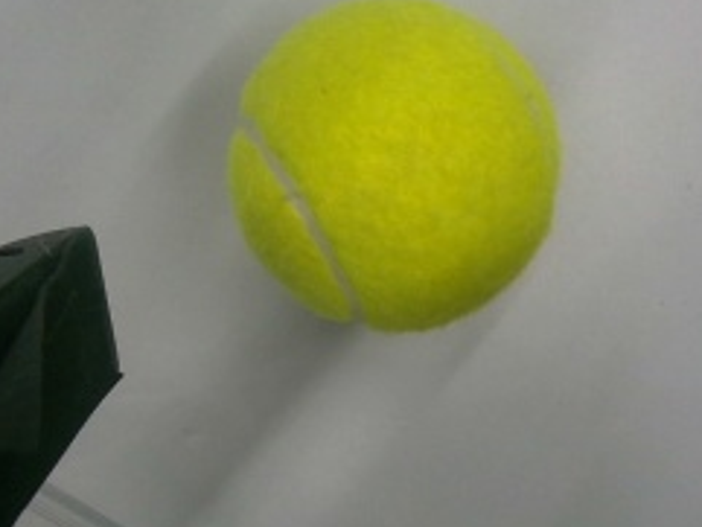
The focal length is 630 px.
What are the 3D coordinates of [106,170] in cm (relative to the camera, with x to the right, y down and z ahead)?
(-5.9, -2.3, 16.0)

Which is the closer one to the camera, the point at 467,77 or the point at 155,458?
the point at 467,77

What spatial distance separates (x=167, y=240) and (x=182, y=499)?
7.2cm

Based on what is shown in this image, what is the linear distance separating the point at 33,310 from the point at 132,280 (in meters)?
0.094

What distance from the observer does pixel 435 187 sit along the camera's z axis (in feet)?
0.338

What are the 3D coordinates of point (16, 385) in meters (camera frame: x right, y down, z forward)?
(-0.036, 0.013, 0.069)

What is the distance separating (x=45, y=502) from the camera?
6.72 inches

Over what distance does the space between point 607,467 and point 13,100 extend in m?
0.188

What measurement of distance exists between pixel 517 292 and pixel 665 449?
71 mm

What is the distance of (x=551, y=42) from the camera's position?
16.3 centimetres

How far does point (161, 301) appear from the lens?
0.544ft

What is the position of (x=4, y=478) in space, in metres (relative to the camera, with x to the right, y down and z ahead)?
(-0.036, 0.022, 0.067)

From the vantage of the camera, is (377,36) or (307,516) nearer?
(377,36)

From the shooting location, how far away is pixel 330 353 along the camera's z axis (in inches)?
6.76

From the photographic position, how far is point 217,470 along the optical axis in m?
0.174

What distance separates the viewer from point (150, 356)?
16.8 cm

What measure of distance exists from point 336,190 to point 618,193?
4.01 inches

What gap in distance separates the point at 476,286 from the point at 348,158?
0.114 feet

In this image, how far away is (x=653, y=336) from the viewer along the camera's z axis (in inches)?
7.04

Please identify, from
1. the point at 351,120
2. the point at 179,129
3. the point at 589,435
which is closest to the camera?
the point at 351,120

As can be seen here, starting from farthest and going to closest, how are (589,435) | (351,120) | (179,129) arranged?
1. (589,435)
2. (179,129)
3. (351,120)

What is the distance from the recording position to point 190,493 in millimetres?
174

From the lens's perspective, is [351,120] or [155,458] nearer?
[351,120]
